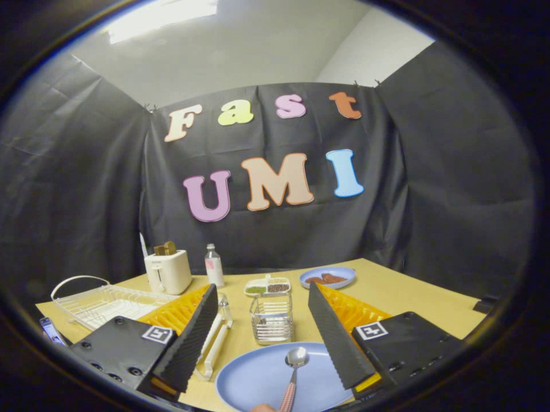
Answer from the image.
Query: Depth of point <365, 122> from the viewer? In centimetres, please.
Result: Close to 100 cm.
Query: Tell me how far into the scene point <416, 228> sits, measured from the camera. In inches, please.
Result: Around 33 in.
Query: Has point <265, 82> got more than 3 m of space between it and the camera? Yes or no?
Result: No
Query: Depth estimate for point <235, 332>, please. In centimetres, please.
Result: I'd say 32 cm.
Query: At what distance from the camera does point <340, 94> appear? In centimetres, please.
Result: Looks like 105 cm.
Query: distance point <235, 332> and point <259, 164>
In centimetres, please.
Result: 93 cm
